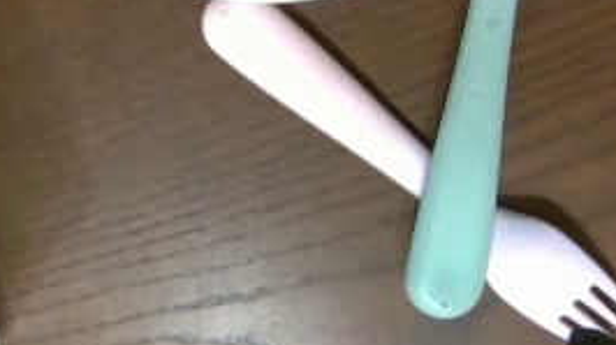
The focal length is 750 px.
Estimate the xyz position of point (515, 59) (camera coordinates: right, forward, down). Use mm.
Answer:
(58, 226, -33)

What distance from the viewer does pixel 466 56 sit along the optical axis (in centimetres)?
22.2

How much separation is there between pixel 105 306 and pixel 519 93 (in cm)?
14.7

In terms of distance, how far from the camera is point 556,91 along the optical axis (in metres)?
0.228

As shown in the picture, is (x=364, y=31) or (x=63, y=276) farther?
(x=63, y=276)

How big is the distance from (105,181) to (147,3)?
6.0 centimetres

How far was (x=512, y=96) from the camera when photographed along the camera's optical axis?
0.229 meters

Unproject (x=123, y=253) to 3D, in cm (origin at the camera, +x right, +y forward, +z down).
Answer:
(-6.1, 24.5, 2.7)

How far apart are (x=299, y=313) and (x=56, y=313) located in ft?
0.271

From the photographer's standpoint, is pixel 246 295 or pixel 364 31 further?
pixel 246 295

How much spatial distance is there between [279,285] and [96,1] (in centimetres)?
10.8

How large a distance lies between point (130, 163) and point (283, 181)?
0.162 feet

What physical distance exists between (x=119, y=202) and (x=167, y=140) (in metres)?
0.027

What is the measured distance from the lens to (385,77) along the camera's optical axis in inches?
9.01

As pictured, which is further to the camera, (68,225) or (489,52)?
(68,225)

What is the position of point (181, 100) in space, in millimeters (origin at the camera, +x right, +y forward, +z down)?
(-40, 233, -23)

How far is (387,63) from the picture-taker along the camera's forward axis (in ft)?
0.747

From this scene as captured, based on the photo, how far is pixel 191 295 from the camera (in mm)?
247

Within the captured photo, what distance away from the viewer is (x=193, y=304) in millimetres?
248

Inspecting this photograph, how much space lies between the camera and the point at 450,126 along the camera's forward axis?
22.6cm

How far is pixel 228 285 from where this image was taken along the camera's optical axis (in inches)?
9.70
